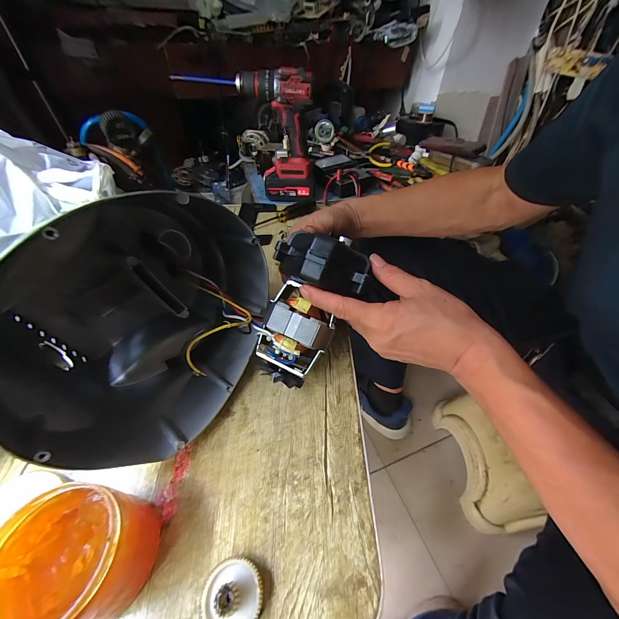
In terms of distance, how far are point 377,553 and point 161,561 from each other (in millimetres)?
180

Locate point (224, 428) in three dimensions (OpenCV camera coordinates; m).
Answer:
(-0.093, 0.130, 0.302)

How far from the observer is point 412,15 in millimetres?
893

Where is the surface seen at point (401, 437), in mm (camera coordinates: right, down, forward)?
(242, 333, 718)

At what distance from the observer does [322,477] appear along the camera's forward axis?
0.269m

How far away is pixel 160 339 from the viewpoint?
362mm

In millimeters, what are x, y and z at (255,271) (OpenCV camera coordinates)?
(-66, -47, 338)

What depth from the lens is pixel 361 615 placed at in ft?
0.681

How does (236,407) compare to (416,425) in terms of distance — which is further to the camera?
(416,425)

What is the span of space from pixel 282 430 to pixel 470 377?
0.634 feet

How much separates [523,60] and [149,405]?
1.528m

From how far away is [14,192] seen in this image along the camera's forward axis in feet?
1.318

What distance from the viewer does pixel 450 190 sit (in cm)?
40.3

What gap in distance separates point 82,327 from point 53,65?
1.185 m

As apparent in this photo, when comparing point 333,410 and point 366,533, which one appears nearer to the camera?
point 366,533

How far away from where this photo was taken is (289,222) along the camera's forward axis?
0.605 m

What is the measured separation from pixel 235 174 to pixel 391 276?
964 millimetres

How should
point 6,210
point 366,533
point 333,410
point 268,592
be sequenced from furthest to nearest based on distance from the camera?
1. point 6,210
2. point 333,410
3. point 366,533
4. point 268,592

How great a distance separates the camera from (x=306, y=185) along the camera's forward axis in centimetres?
66.0

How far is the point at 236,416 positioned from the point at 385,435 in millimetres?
558

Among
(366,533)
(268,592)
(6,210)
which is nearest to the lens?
(268,592)

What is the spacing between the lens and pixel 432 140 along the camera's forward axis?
0.840 meters
